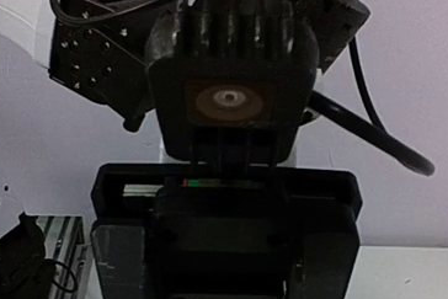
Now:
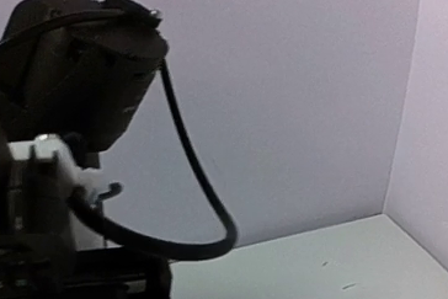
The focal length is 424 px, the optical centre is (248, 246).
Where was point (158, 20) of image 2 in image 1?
moved
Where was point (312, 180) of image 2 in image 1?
[412, 198]
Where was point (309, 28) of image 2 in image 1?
[445, 53]
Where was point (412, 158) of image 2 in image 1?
out of view
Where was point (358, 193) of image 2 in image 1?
out of view
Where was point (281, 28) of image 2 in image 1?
[420, 47]
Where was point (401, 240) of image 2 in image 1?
out of view
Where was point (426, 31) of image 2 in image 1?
out of view
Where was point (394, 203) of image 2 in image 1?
out of view
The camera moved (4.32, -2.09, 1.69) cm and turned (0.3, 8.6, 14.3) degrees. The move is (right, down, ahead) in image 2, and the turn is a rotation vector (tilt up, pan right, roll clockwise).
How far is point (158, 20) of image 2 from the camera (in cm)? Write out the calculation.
In image 1: it moved, so can't triangulate
Depth by eye ~ 18.1 cm
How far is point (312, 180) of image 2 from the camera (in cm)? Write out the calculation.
In image 1: (412, 198)
Lens distortion: too large to triangulate
Depth by eye ~ 73.0 cm
